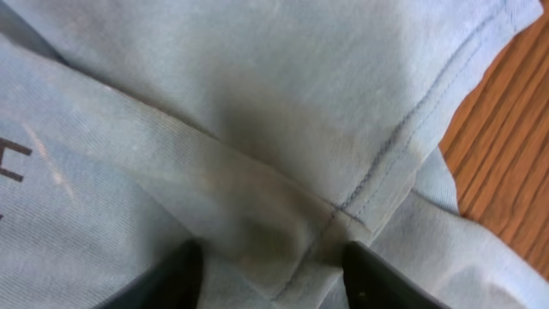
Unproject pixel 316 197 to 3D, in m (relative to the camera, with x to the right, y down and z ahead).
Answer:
(0.016, 0.016, 0.102)

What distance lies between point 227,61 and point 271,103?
21mm

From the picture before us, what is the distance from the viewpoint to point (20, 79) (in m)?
0.081

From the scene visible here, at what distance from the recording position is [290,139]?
3.95 inches

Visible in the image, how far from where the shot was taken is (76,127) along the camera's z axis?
84 millimetres

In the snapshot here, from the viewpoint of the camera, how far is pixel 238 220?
96 millimetres

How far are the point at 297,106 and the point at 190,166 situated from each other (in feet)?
0.140

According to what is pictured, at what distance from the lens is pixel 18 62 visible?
80 millimetres

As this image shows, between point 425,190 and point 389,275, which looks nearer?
point 389,275

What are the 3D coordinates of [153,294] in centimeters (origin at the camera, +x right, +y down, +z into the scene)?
(-2.5, 3.0, 5.9)

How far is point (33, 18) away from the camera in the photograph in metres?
0.081

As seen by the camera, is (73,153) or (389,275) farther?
(73,153)

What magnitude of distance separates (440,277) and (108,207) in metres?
0.133

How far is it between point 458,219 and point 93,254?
14.0cm

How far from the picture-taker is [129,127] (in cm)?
8.5

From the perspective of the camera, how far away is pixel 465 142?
113 mm

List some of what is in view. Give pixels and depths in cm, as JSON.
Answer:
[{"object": "shirt", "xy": [258, 129], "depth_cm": 9.8}]
